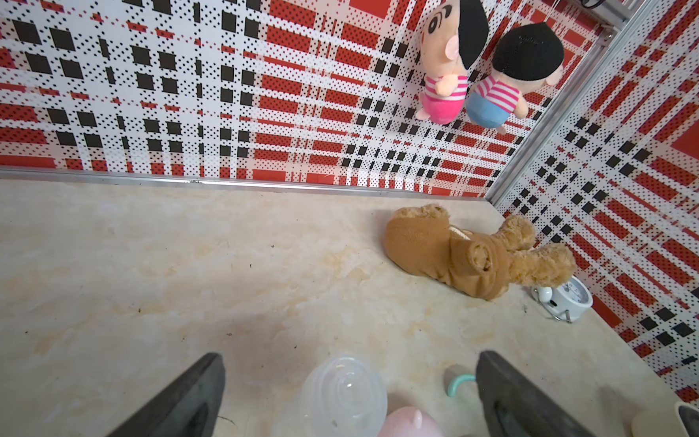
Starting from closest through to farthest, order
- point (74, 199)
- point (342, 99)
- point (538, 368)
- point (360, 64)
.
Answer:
point (74, 199), point (538, 368), point (360, 64), point (342, 99)

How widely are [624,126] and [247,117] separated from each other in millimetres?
801

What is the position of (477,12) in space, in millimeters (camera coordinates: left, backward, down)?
(-191, -393, -289)

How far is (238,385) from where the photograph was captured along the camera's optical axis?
275mm

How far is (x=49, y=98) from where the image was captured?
1.205 feet

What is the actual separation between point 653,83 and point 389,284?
0.677 meters

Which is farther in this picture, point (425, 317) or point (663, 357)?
point (663, 357)

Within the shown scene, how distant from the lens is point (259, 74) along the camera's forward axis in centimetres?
44.0

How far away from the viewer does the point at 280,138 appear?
0.530 metres

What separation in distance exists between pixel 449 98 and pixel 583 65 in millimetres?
455

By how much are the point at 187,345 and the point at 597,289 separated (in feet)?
2.751

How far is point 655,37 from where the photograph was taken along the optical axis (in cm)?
54.3

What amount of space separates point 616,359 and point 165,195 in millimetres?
826

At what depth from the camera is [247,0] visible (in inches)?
14.57

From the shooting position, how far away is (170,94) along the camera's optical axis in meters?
0.416

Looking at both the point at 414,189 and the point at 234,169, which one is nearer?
the point at 234,169

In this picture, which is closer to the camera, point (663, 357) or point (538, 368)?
point (538, 368)

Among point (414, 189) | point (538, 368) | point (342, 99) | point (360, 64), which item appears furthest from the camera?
point (414, 189)

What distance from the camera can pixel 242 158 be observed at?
0.531m

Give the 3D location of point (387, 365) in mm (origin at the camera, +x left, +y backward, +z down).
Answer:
(-49, -341, 174)

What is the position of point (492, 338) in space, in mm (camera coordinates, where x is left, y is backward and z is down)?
(-226, -423, 177)

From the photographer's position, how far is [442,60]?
1.360 feet

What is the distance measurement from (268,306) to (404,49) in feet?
1.548
